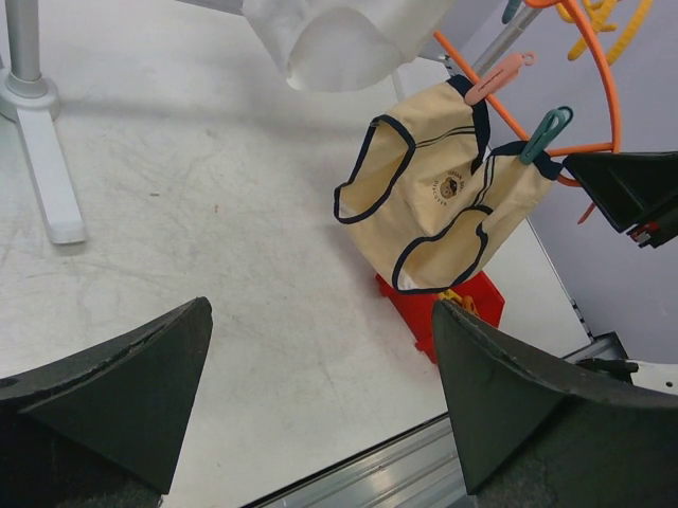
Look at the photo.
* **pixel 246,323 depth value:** 470 mm
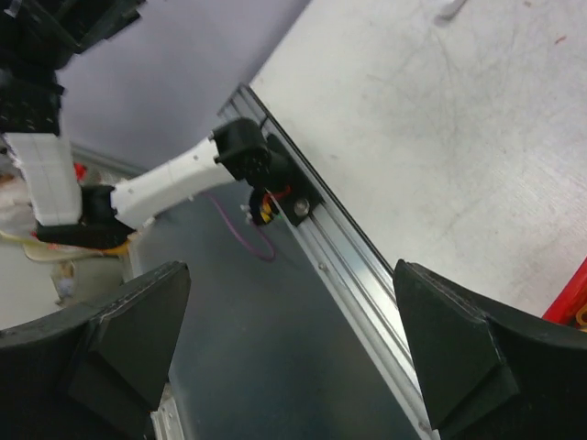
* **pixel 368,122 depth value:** 560 mm
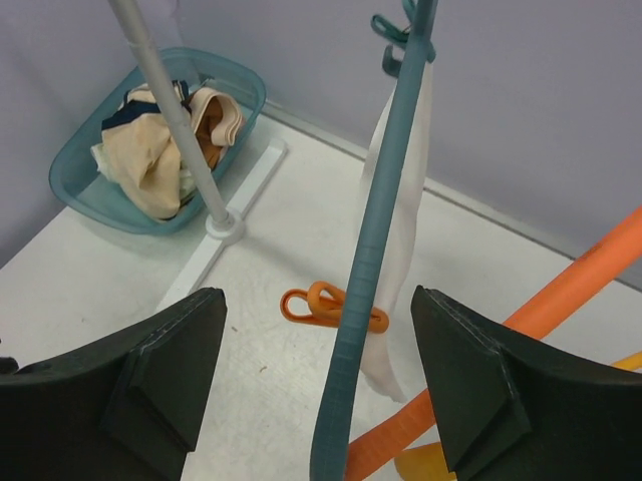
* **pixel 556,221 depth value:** 581 mm
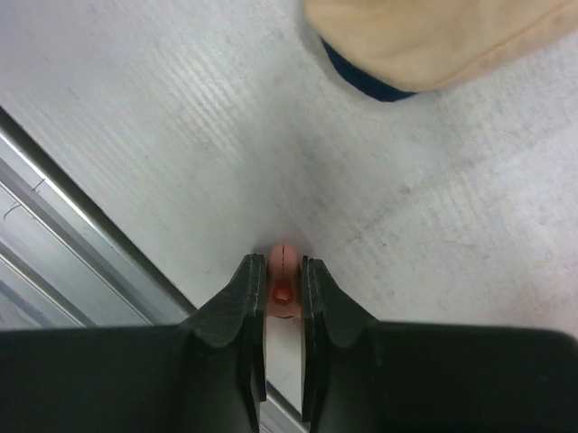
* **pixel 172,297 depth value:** 165 mm
